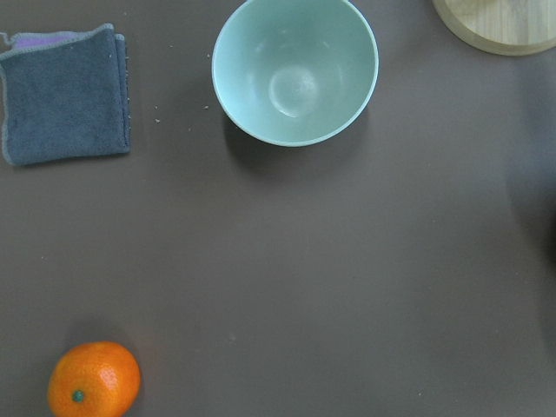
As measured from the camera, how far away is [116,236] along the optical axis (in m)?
0.389

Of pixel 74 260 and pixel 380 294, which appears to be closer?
pixel 380 294

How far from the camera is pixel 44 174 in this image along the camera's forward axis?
40.1 cm

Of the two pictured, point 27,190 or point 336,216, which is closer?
point 336,216

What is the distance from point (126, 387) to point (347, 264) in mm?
218

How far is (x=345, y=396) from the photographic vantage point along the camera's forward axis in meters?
0.359

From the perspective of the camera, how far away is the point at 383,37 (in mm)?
380

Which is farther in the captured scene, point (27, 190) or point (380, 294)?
point (27, 190)

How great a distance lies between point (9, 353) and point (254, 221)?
10.76 inches

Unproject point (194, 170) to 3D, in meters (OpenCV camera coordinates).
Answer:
(-0.082, -0.035, 0.387)

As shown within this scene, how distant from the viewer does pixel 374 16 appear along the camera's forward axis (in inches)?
15.06

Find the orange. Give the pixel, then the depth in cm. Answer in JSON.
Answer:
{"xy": [93, 380], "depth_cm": 32.6}

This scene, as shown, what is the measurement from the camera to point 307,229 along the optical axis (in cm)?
37.3

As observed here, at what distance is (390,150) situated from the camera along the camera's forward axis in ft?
1.219

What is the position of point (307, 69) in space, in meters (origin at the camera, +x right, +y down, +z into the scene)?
(0.027, -0.129, 0.374)

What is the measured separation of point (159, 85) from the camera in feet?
1.300

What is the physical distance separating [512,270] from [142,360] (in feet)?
1.139

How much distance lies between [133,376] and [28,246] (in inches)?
6.65
